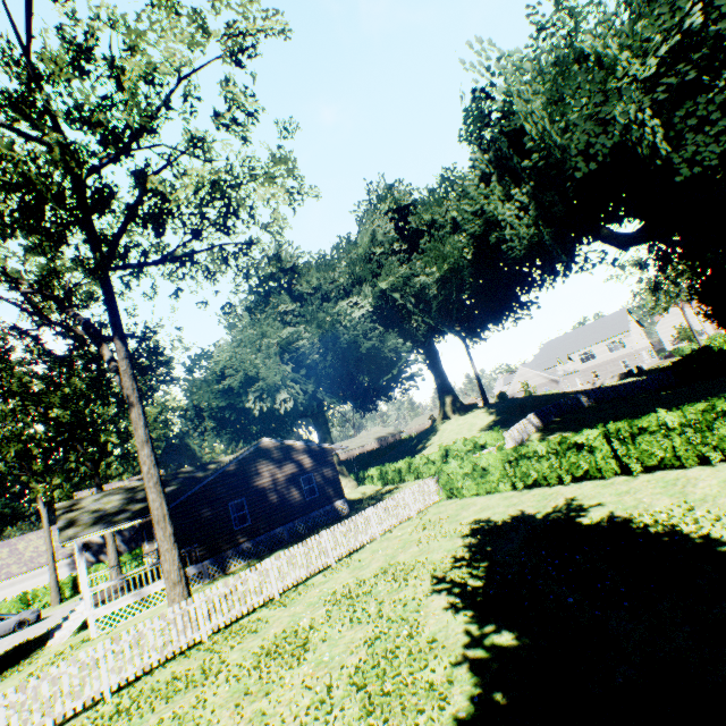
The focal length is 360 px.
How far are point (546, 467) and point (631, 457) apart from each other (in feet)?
12.4

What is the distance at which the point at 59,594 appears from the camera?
31.9 meters

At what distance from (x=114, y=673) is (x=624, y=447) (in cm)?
1714

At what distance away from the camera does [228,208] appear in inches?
523

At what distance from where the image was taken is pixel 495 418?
38469 millimetres

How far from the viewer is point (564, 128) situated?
14289mm

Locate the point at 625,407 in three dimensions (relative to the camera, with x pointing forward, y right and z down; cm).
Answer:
(2714, 1963, 335)

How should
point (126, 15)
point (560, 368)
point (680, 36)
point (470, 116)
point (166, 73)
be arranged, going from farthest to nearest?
1. point (560, 368)
2. point (470, 116)
3. point (680, 36)
4. point (166, 73)
5. point (126, 15)

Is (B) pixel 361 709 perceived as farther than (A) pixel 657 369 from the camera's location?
No

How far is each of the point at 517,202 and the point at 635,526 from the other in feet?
63.5

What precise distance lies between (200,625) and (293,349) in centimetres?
2415

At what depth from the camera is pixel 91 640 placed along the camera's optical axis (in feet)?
53.1

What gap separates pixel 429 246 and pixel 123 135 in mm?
26958

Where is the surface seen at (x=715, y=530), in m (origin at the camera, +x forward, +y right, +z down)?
(7.59, 7.36, 3.50)

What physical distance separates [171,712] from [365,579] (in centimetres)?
582

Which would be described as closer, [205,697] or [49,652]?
[205,697]

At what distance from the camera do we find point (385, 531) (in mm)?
16844

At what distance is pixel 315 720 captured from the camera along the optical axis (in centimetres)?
609

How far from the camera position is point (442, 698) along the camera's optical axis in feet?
18.2

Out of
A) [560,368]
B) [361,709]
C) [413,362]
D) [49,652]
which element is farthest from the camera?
[560,368]

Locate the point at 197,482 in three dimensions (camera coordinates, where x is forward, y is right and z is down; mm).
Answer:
(22688, -10316, 7480)

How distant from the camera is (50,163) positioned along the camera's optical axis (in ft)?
32.6
